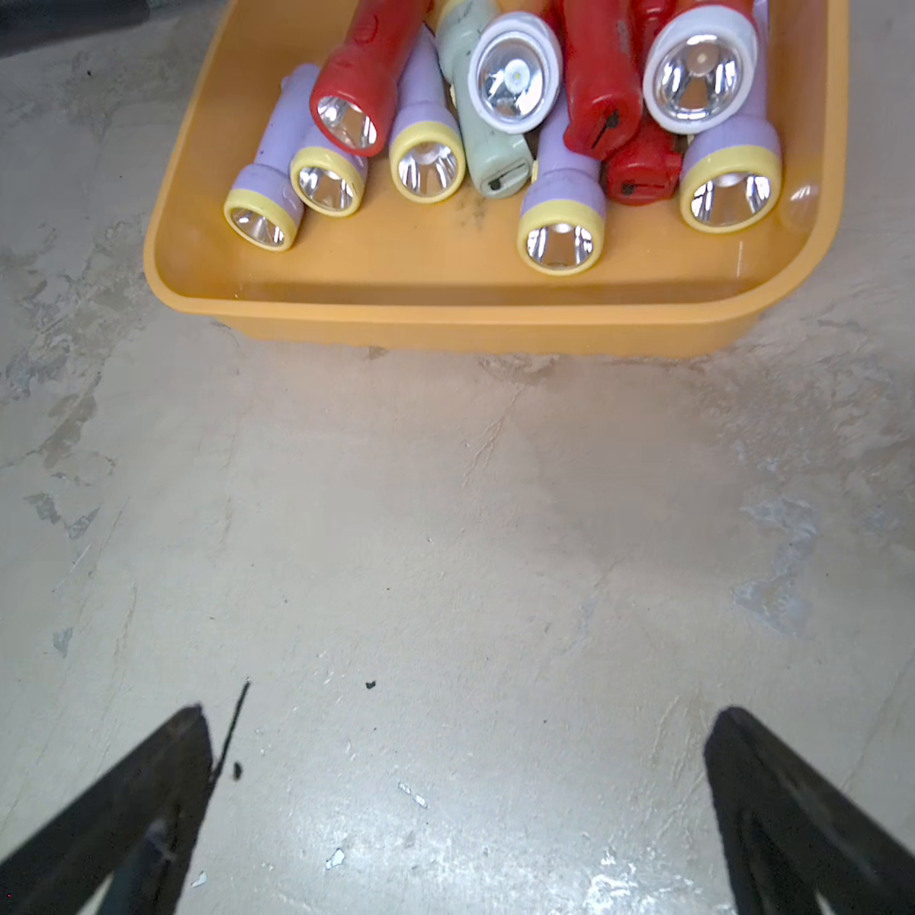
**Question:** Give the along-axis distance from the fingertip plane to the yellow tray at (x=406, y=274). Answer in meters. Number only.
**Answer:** 0.283

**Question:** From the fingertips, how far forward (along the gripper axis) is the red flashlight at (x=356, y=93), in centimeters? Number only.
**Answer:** 27.8

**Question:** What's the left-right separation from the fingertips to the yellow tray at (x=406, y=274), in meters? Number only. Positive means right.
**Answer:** -0.038

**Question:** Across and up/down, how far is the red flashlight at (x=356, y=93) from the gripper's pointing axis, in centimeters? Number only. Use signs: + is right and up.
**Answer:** (-6.2, 12.7)

